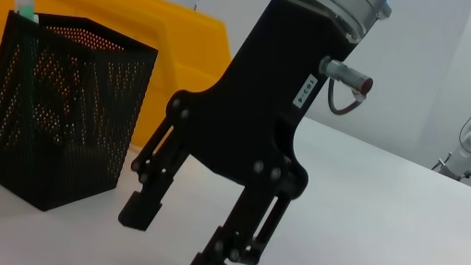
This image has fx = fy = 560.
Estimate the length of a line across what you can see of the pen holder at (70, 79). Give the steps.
True size ~ 13.9 cm
Edges: (30, 202), (87, 20)
Apparent size = sqrt((87 - 30)**2 + (202 - 20)**2) = 191 px
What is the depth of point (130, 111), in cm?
39.7
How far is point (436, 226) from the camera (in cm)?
57.5
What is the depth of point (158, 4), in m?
0.620
